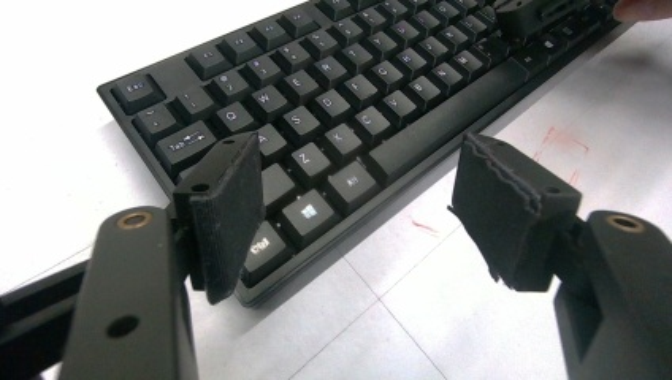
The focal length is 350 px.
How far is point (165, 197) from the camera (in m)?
0.156
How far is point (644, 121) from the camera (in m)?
0.215
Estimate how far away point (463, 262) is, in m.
0.156
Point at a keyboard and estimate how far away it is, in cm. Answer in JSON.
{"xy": [360, 81], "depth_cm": 17.6}
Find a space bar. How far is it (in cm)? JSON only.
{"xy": [428, 133], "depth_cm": 16.7}
